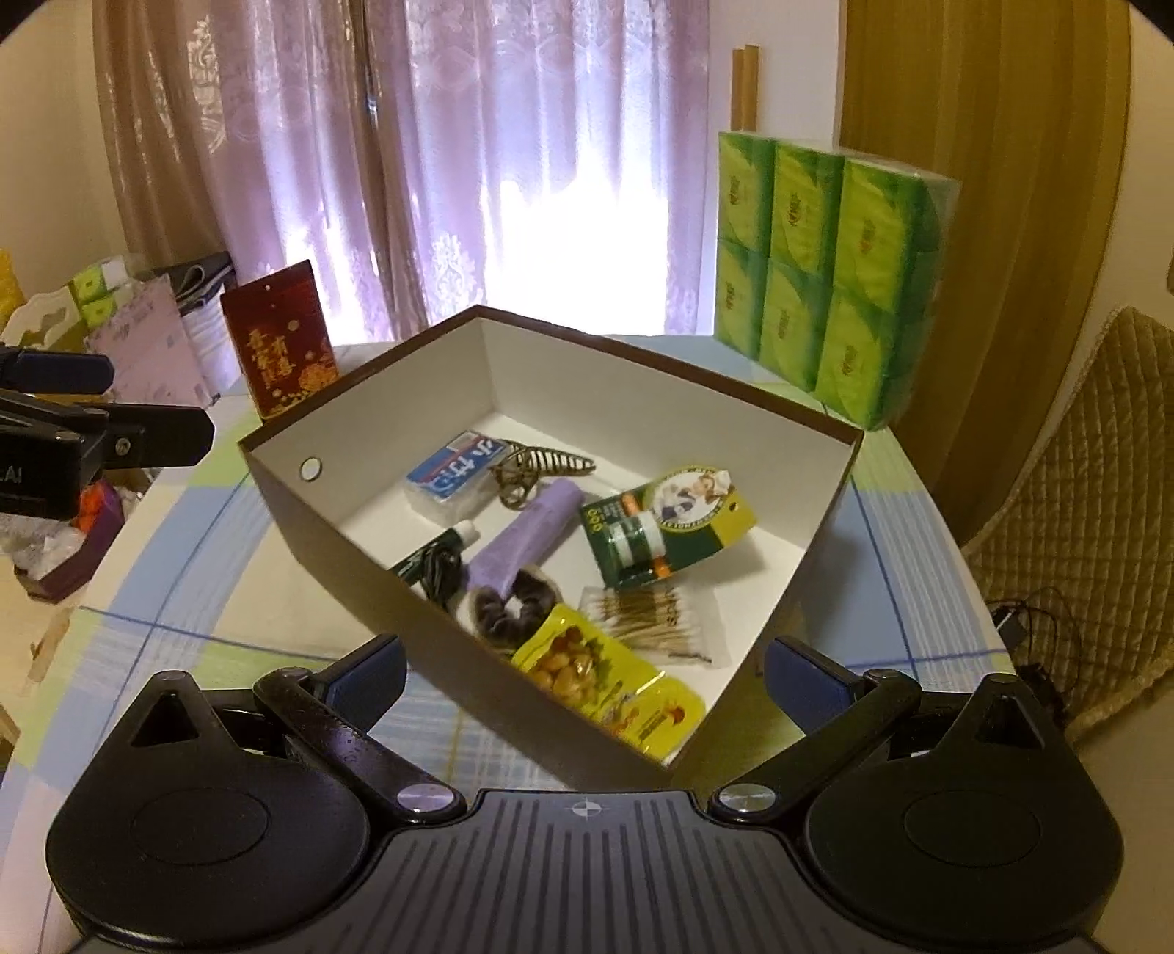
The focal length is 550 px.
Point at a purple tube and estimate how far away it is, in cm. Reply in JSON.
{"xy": [536, 528], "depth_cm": 38.8}
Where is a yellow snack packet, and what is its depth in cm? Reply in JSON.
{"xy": [588, 671], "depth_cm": 29.7}
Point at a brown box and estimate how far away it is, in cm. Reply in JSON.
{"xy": [642, 412], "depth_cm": 41.4}
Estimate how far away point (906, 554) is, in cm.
38.3
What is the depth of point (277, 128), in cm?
102.6
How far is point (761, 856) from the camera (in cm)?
4.6
